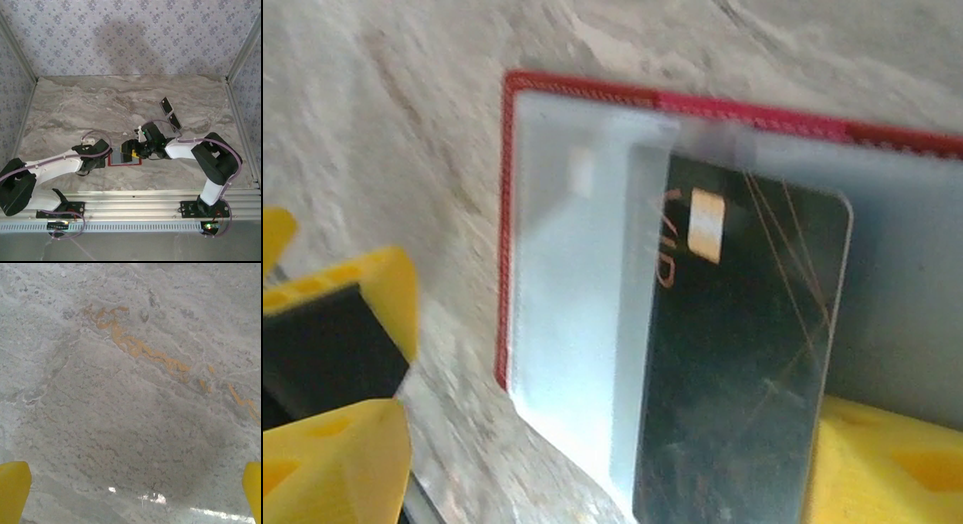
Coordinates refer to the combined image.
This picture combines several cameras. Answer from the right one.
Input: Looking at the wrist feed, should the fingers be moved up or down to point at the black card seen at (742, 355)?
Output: Up.
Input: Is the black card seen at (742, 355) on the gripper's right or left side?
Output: Right.
